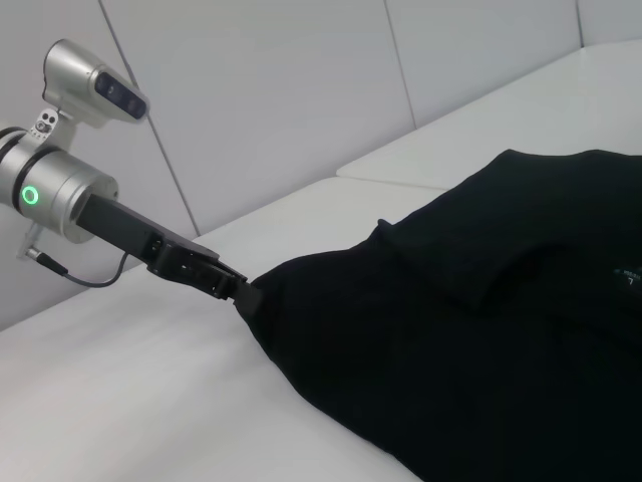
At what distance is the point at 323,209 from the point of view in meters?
0.749

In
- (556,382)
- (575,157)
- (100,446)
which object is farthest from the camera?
(575,157)

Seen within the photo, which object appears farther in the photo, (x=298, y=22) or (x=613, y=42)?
(x=613, y=42)

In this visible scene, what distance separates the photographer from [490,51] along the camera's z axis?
3.379ft

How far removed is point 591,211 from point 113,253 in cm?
55.4

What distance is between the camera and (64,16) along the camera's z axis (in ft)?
2.292

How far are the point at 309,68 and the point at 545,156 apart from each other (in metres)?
0.370

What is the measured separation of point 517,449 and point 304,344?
0.188 meters

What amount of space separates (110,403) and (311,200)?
40.2cm

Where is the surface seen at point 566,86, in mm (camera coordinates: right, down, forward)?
(360, -234, 923)

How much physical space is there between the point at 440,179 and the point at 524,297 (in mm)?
309

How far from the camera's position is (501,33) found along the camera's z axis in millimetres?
1034

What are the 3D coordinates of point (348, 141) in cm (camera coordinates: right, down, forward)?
(3.2, -15.3, 92.1)

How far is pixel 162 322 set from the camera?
1.915ft

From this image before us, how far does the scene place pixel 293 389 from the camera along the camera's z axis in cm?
41.0

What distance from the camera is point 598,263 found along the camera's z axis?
1.431ft

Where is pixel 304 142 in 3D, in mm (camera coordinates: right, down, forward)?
(-33, -146, 883)

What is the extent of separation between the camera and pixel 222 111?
0.813 metres

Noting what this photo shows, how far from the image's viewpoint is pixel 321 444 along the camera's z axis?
349 millimetres

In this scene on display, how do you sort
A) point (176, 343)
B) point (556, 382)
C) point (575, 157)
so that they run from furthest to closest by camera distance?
point (575, 157) → point (176, 343) → point (556, 382)

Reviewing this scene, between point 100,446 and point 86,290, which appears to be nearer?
point 100,446

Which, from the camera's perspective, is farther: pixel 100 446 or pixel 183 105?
pixel 183 105

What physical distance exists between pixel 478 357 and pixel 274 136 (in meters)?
0.555
